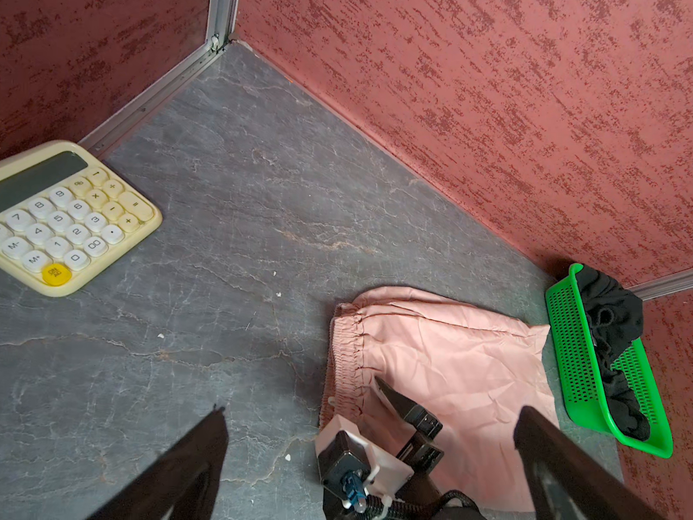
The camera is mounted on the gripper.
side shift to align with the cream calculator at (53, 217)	12 inches to the left
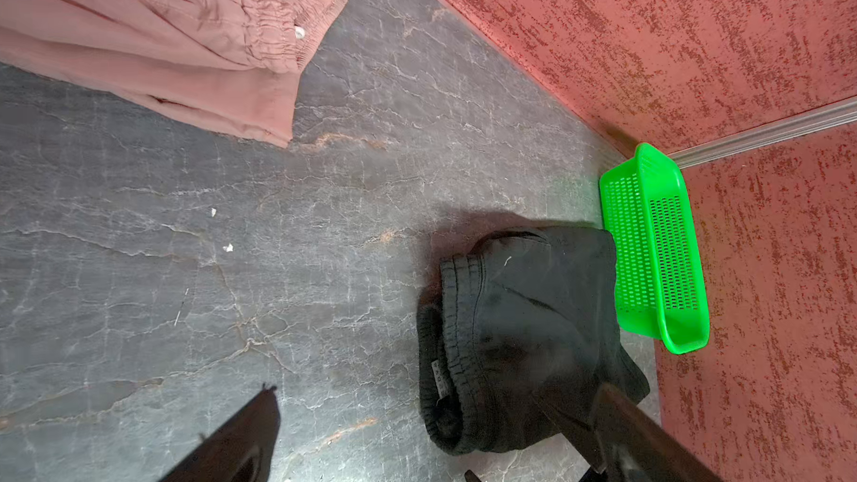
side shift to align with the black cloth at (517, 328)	4 inches to the right
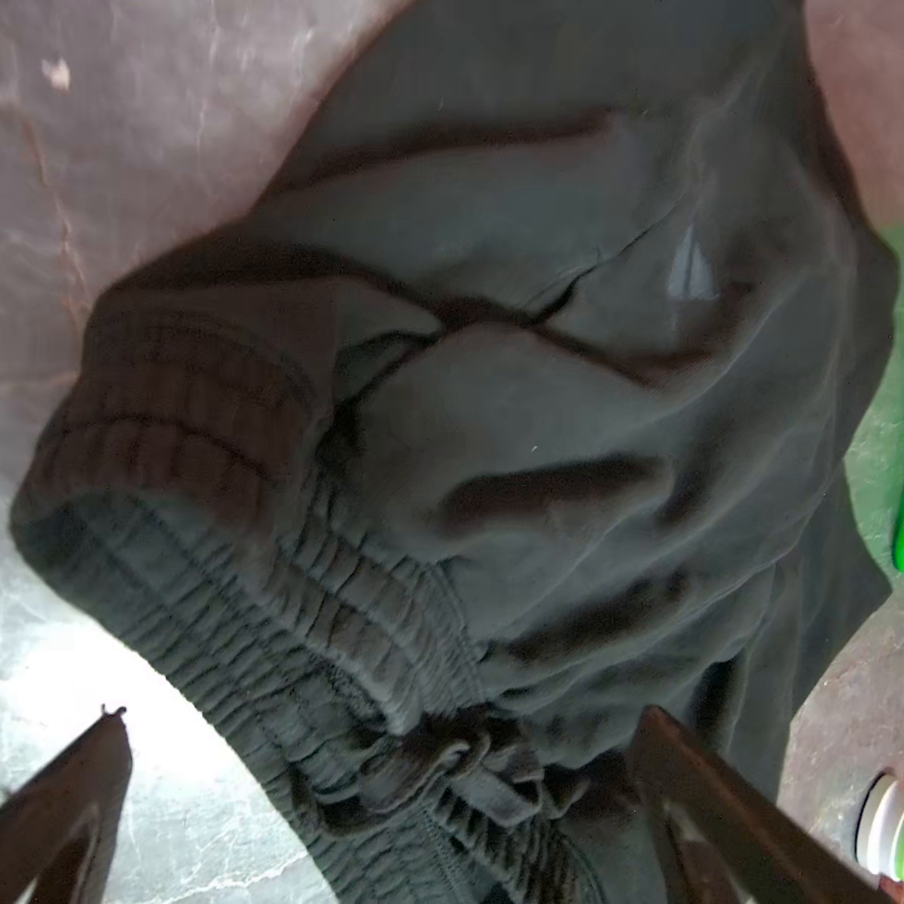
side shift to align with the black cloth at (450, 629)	1 inch to the right
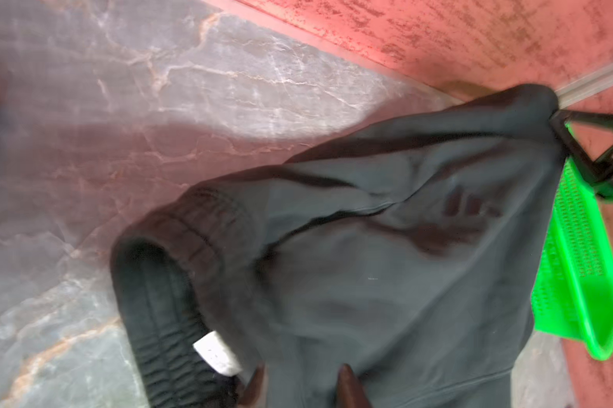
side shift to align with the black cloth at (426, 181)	5 inches to the right
